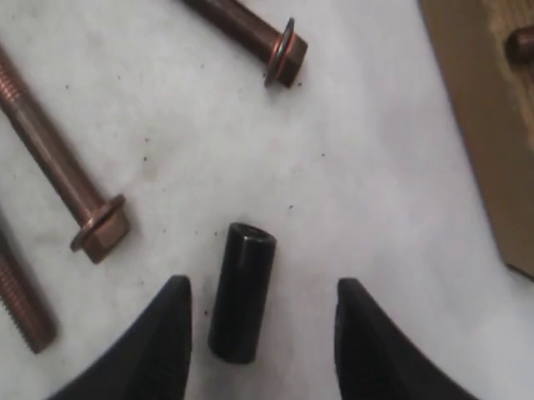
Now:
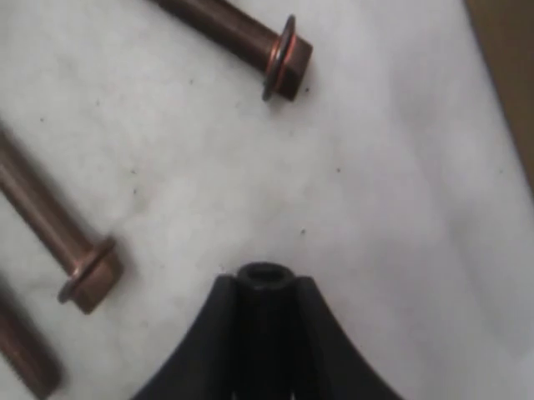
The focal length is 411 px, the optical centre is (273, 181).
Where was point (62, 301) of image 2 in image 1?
[73, 249]
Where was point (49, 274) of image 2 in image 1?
[58, 229]
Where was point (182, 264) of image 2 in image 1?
[181, 229]
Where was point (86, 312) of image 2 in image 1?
[94, 263]
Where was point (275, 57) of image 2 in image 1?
[281, 49]
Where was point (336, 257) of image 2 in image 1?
[319, 231]
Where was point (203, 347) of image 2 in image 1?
on the gripper
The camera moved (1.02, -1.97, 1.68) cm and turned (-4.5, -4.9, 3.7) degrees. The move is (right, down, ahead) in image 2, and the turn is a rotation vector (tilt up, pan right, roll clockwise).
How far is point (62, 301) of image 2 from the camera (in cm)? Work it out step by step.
Match in image 1: (73, 249)
Lens distortion: small
Without the rotation = (73, 249) rotated by (4.5, 4.9, -3.7) degrees = (120, 225)
Shift in y = 225 - 301 = -76 px
Pixels from centre = 225 - 181 = 44 px
Depth = (focal length * move down - pixels from centre * move ahead) / shift = (411 * (-1.97) - 44 * 1.68) / (-76) = (-809.67 - 73.92) / (-76) = -883.59 / (-76) = 11.6 cm
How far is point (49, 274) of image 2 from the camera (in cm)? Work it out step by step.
Match in image 1: (58, 229)
Lens distortion: small
Without the rotation = (58, 229) rotated by (4.5, 4.9, -3.7) degrees = (105, 207)
Shift in y = 207 - 274 = -67 px
Pixels from centre = 207 - 181 = 26 px
Depth = (focal length * move down - pixels from centre * move ahead) / shift = (411 * (-1.97) - 26 * 1.68) / (-67) = (-809.67 - 43.68) / (-67) = -853.35 / (-67) = 12.7 cm
